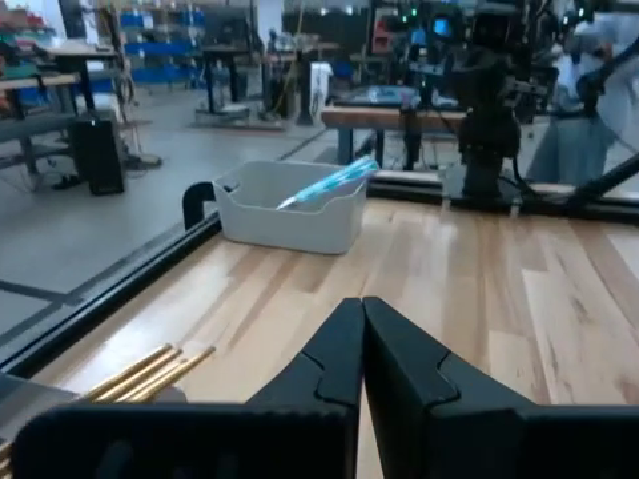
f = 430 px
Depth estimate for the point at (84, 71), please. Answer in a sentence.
Measured from the camera, the point at (84, 71) is 383 cm away.

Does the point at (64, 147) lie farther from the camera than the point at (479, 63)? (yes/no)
Yes.

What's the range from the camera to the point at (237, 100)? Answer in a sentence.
Along the camera's viewing axis, the point at (237, 100) is 579 cm out.

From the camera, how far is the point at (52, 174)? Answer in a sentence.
Looking through the camera, the point at (52, 174) is about 376 cm away.

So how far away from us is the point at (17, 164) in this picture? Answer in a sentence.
In this image, the depth of the point at (17, 164) is roughly 367 cm.

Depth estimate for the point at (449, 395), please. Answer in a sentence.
The z-distance from the camera to the point at (449, 395) is 6 cm.

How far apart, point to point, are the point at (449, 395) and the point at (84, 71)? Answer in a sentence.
The Euclidean distance from the point at (449, 395) to the point at (84, 71) measures 457 cm.

